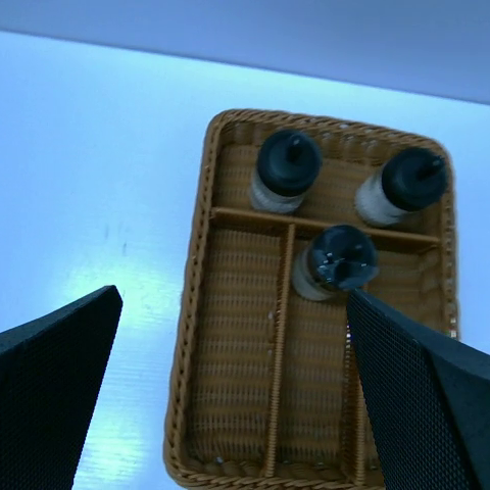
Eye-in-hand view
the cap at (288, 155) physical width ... 6.0 cm
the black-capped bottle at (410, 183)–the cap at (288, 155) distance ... 12.5 cm
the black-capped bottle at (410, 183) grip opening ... 5.6 cm
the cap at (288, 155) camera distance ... 37.2 cm
